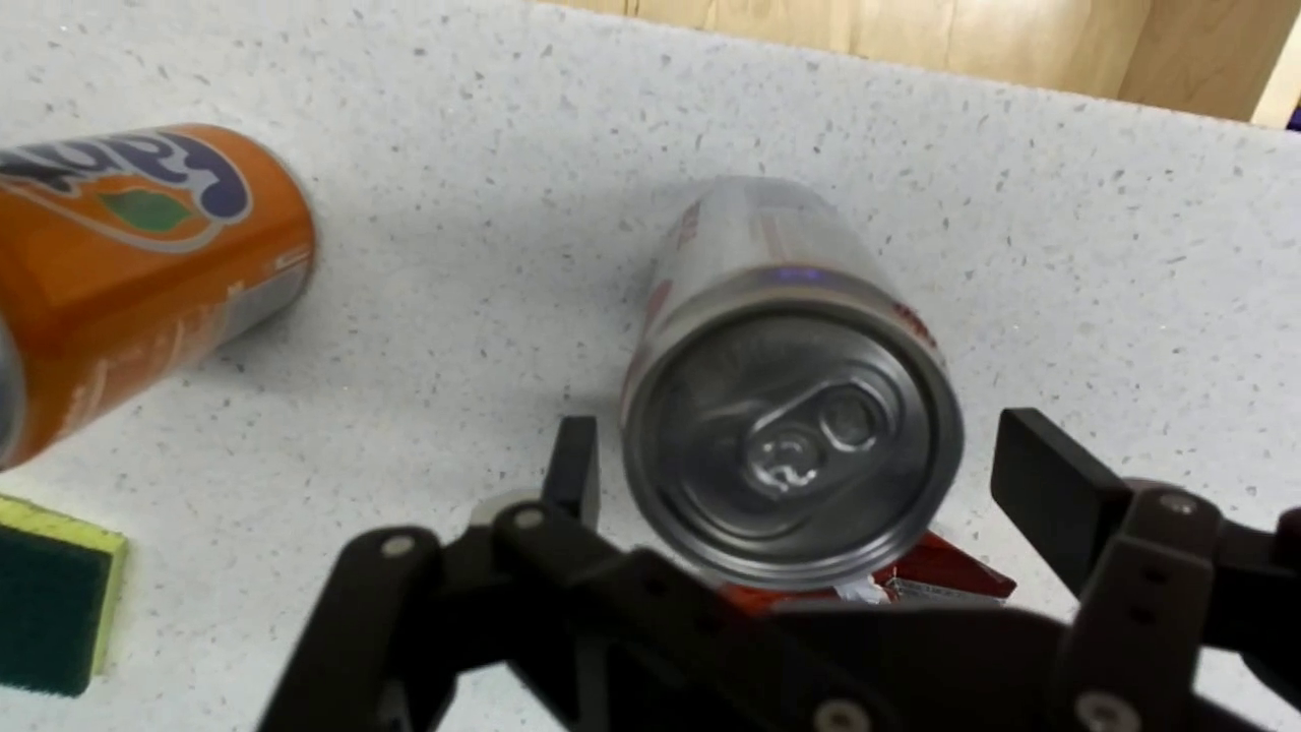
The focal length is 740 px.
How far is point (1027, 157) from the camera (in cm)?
20.0
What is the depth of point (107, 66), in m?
0.205
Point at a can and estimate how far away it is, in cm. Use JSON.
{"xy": [793, 415], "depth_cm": 11.9}
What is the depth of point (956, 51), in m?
0.332
